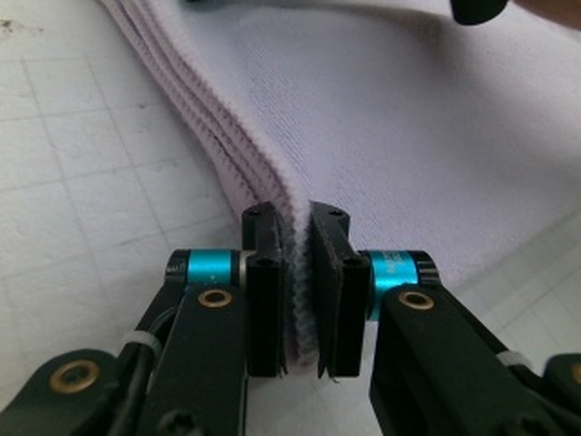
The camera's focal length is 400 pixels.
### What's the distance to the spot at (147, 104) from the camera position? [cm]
12.9 centimetres.

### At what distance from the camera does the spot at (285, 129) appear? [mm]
140 millimetres.

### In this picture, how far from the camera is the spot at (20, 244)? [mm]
90 millimetres.

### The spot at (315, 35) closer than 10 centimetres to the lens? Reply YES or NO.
NO.

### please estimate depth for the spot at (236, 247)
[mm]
110 millimetres.

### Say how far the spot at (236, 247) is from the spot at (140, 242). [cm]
2.6 centimetres.

